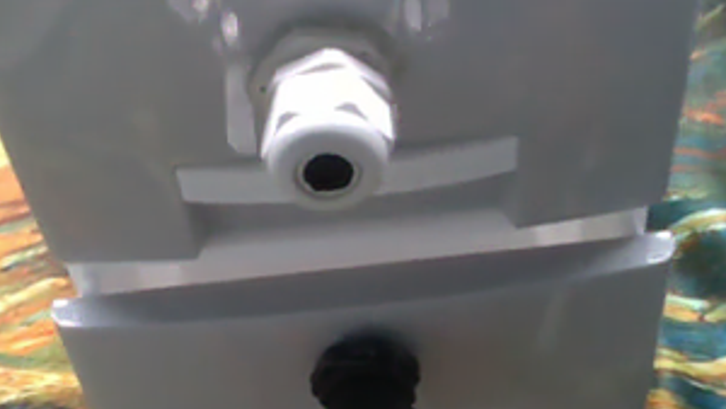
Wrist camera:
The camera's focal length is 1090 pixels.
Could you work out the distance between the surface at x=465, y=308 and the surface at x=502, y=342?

2.0 cm.

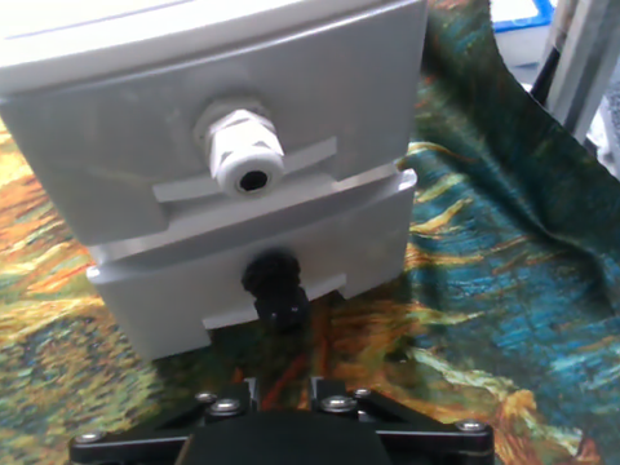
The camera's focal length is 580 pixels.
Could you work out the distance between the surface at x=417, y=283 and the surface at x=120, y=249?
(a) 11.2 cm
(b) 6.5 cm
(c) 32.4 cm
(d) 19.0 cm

d

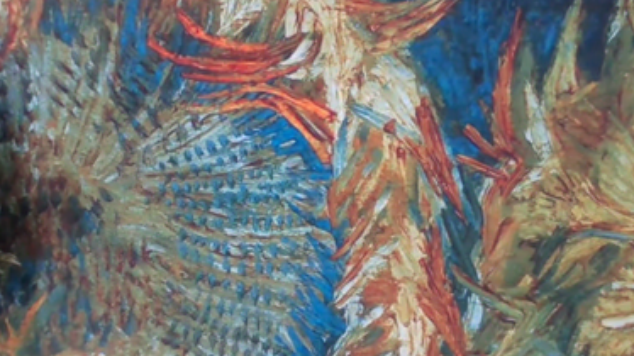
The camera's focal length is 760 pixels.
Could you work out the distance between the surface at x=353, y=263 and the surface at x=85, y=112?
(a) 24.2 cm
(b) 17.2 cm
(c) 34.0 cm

b

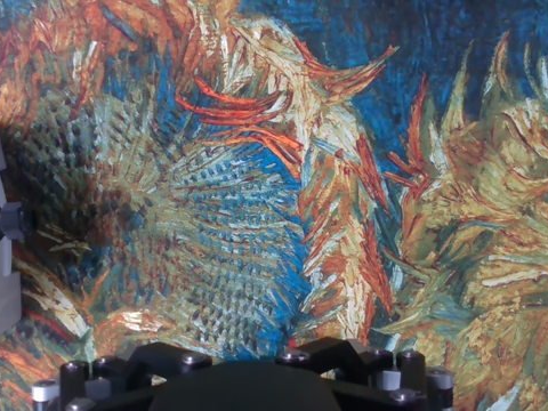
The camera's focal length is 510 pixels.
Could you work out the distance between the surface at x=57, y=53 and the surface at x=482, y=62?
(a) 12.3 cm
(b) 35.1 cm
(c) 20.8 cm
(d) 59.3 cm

b

